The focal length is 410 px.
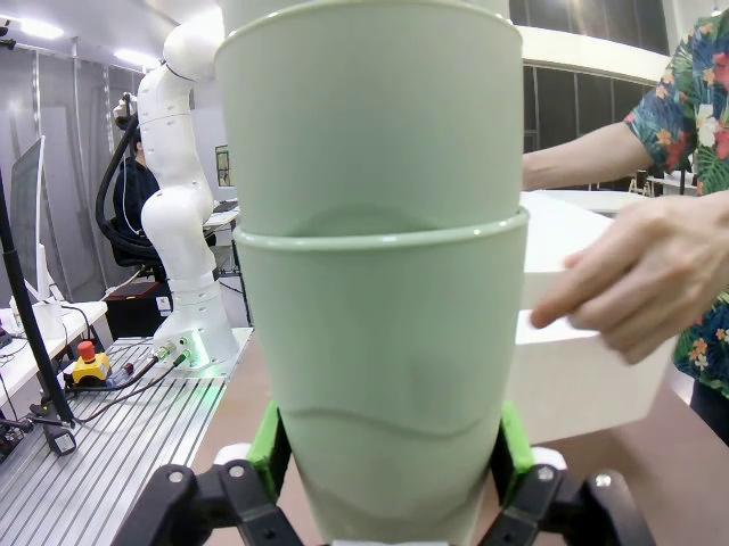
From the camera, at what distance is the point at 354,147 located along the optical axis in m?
0.061

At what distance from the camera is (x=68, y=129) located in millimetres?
2926

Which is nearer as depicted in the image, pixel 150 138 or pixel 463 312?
pixel 463 312

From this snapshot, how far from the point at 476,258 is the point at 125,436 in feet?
2.561

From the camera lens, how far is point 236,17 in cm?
5.9

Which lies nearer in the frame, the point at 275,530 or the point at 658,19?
the point at 275,530

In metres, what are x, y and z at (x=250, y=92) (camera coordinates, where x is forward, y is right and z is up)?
(0.063, -0.020, 0.034)

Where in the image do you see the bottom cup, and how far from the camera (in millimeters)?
[387, 377], 74 millimeters

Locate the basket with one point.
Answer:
(592, 364)

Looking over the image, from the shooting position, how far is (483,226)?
0.069 meters

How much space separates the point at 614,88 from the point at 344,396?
24.925 feet

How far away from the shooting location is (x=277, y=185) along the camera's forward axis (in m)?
0.067

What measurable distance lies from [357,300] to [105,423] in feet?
2.708

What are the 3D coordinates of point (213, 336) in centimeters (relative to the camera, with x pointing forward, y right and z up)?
(84.6, -33.0, -10.5)

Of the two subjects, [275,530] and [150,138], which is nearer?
[275,530]

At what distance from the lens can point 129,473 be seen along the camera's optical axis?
54.5 centimetres

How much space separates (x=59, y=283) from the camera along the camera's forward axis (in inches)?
113.47

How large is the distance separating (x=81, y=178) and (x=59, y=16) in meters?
1.609

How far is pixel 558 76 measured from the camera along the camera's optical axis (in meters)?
5.429
